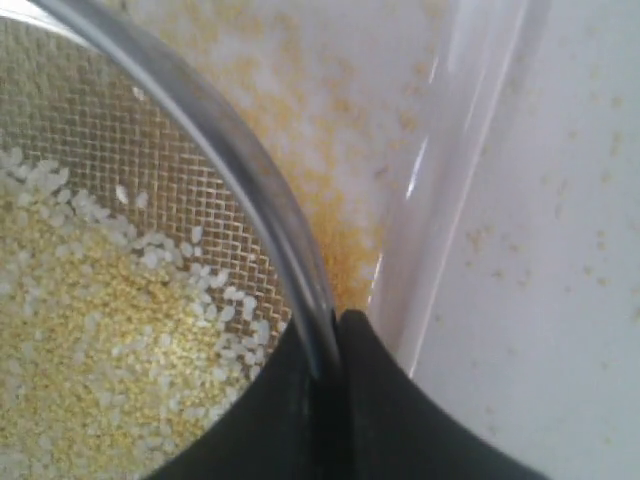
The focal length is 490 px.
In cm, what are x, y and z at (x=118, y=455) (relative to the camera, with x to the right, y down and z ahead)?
(-6.3, 7.4, 15.6)

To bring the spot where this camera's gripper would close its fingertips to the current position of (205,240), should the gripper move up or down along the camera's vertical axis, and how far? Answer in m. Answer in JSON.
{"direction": "up", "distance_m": 0.028}

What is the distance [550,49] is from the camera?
128 millimetres

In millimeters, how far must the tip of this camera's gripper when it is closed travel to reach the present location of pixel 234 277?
42

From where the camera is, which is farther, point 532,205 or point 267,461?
point 532,205

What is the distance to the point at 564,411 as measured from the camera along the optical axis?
156mm

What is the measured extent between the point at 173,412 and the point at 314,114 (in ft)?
0.331

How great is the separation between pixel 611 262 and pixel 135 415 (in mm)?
149

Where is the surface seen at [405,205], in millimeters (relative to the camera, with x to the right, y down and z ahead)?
(26, -4, 147)

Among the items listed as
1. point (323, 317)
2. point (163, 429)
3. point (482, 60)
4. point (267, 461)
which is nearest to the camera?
point (267, 461)

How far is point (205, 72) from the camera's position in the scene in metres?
0.144

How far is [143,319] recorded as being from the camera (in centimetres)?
15.2

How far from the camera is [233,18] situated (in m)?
0.139

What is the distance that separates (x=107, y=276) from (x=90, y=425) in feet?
0.159

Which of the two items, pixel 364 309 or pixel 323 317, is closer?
pixel 323 317

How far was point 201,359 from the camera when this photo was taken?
0.497ft

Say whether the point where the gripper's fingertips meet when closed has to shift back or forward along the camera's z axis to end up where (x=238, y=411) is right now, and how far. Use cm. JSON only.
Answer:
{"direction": "back", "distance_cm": 4.3}

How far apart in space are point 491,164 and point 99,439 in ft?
0.479

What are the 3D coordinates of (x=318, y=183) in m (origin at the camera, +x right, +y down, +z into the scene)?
(0.000, -0.011, 0.149)

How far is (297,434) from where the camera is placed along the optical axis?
6.9 cm

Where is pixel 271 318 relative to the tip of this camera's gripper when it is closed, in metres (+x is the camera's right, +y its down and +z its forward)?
(-0.016, -0.004, 0.027)

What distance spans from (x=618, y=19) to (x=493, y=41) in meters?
0.029

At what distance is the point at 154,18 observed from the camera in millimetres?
142

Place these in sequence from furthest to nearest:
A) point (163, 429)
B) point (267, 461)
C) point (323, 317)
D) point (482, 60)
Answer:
point (163, 429), point (482, 60), point (323, 317), point (267, 461)

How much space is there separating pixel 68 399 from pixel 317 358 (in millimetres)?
104

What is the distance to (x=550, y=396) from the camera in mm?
156
